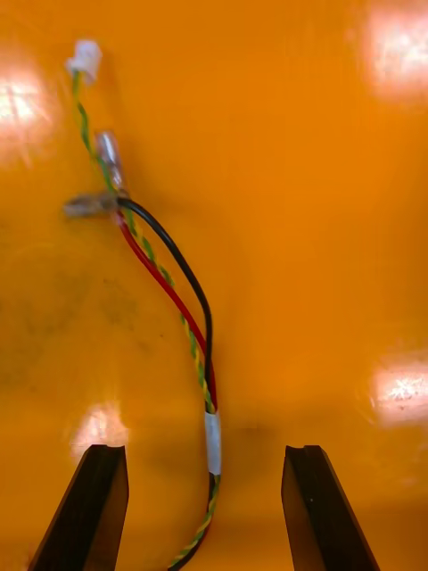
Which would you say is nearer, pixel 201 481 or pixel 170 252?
pixel 170 252

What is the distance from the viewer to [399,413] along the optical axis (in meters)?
0.113

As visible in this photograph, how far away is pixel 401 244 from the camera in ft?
0.319

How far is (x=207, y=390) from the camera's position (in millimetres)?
108

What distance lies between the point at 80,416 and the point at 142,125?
0.298ft

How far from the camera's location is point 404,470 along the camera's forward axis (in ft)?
0.395

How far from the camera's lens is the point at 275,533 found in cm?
12.9

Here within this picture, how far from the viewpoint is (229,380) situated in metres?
0.110

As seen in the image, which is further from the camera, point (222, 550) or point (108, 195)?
point (222, 550)

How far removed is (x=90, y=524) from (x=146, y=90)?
0.339ft

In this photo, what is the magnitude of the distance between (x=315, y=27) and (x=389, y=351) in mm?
90

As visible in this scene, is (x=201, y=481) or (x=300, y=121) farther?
(x=201, y=481)

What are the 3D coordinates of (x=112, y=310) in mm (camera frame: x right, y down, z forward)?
(-28, 7, 104)

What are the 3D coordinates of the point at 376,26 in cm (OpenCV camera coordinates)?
(4.0, -6.1, 8.2)

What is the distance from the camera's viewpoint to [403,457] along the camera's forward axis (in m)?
0.119

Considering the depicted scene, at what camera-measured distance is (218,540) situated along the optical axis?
130 mm

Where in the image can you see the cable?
(164, 268)

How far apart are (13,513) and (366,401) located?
0.431ft
